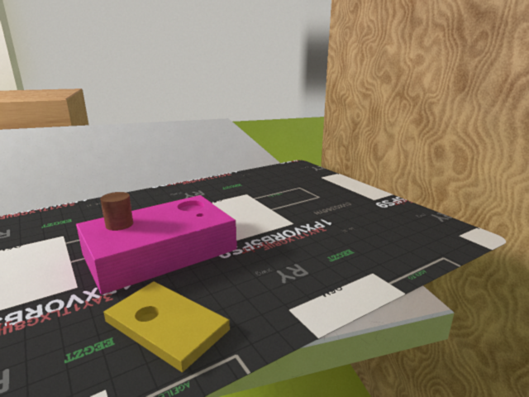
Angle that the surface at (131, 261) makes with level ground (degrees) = 90°
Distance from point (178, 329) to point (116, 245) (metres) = 0.100 m
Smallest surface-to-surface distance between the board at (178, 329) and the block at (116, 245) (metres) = 0.018 m
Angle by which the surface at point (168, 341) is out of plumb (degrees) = 90°
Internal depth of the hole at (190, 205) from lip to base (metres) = 0.005 m
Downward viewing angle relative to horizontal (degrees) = 22°
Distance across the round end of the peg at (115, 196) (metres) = 0.024 m
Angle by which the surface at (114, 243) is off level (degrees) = 0°
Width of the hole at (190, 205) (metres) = 0.028 m
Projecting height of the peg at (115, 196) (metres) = 0.028 m
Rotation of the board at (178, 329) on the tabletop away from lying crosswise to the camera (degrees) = 35°
